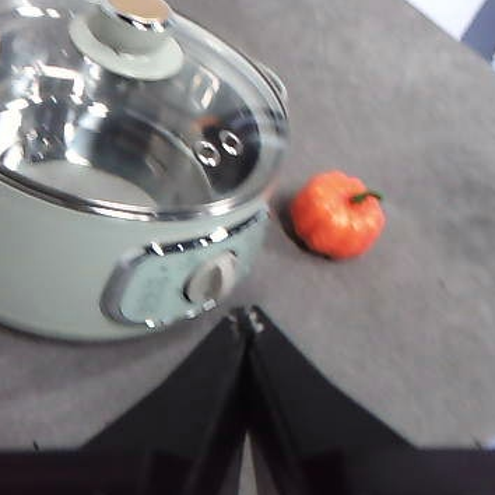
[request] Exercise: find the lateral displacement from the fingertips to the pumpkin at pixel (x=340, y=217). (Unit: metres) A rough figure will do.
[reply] About 0.08 metres to the right, I think.
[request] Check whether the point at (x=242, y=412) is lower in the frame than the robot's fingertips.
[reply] Yes.
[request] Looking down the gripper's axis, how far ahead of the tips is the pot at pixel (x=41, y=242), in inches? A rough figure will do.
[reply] Approx. 8 inches.
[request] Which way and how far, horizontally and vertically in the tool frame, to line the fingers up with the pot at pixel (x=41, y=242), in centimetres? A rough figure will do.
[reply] You'd move 11 centimetres to the left and 7 centimetres down.
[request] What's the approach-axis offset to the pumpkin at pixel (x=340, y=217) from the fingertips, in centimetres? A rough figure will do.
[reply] It's 39 centimetres.
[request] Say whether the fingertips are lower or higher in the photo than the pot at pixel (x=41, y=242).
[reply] The fingertips are lower in the photo.
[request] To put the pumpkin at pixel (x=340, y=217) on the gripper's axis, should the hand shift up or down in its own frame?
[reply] Move the gripper down.
